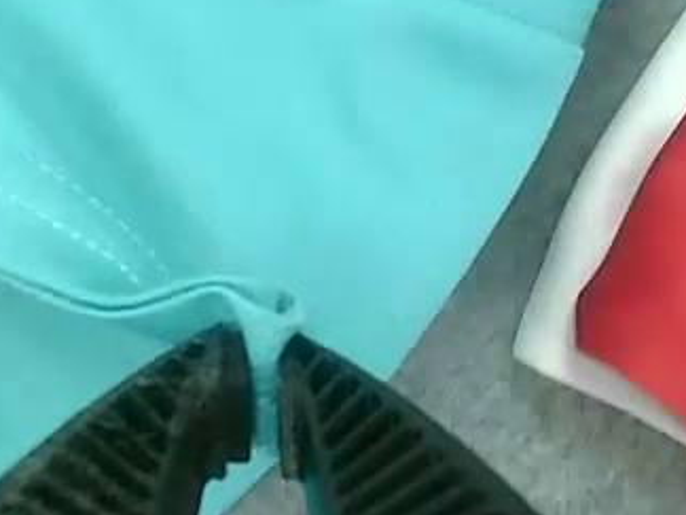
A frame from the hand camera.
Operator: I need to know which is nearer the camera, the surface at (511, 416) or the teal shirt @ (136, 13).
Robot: The teal shirt @ (136, 13) sits closer.
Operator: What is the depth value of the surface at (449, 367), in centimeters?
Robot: About 21.9 centimeters from the camera.
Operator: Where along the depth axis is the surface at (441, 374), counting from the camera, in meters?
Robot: 0.219 meters or so.
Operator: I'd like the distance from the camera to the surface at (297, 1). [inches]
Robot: Close to 7.2 inches.
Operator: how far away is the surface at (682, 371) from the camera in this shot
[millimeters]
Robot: The depth is 173 millimeters.
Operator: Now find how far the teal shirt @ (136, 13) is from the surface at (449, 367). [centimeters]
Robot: Estimated: 10.3 centimeters.
